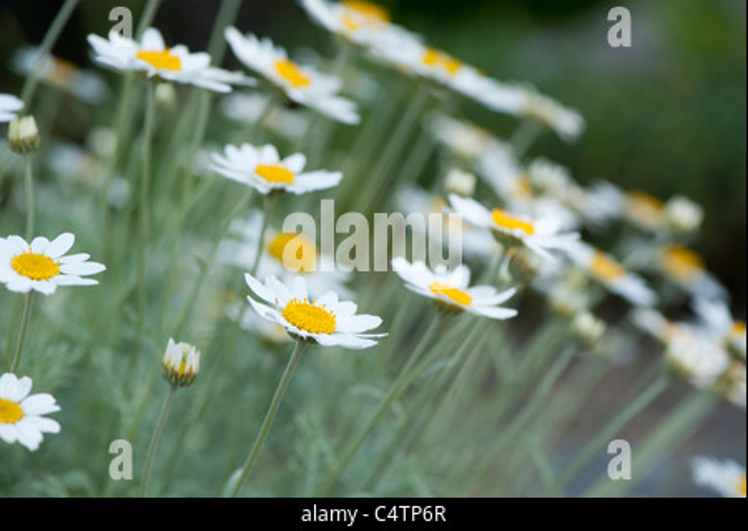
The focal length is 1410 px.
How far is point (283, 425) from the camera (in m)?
0.59
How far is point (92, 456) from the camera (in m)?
0.54
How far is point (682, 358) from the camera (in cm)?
55.0
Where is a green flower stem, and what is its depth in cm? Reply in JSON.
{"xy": [145, 198], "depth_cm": 47.9}
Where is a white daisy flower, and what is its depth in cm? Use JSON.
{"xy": [163, 60], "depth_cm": 46.2}
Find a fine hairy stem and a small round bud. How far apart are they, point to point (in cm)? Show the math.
Fine hairy stem: at (386, 403), depth ≈ 44.2 cm
Small round bud: at (180, 363), depth ≈ 40.9 cm
Difference in the image plane ≈ 6.2 cm
Depth difference = 44.2 - 40.9 = 3.3 cm
Distance = sqrt(difference in the image plane^2 + depth difference^2) = sqrt(6.2^2 + 3.3^2) = 7.0 cm
